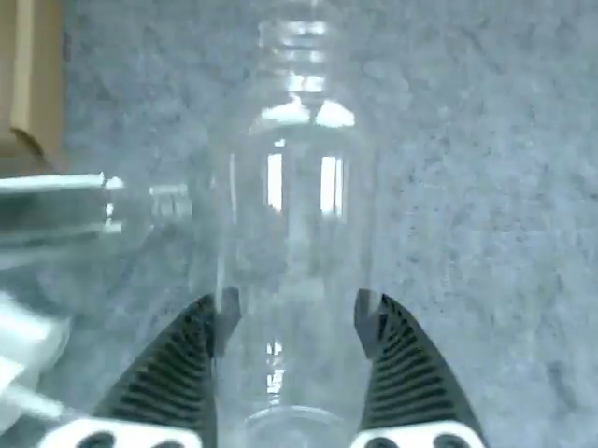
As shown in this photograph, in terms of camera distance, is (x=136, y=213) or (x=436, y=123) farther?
(x=436, y=123)

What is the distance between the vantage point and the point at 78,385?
0.170m

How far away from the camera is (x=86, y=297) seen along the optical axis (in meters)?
0.180

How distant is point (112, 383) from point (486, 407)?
0.166 metres

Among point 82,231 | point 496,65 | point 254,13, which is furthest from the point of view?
point 496,65

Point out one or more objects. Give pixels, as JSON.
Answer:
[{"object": "clear uncapped bottle", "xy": [300, 186]}]

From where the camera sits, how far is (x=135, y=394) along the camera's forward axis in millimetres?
91

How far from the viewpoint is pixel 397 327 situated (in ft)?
0.382

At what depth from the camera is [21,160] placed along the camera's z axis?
0.544ft

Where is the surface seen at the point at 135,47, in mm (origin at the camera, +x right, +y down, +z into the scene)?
(-89, -90, 215)

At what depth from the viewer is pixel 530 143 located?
243 millimetres

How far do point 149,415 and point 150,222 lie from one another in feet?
0.393

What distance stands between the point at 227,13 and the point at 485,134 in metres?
0.158

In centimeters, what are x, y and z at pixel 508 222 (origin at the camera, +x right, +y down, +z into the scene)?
(10.7, -0.1, 22.6)

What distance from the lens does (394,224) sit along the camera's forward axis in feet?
0.703

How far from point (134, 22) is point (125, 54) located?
20mm

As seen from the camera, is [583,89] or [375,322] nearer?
[375,322]

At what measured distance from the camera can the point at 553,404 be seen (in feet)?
0.668
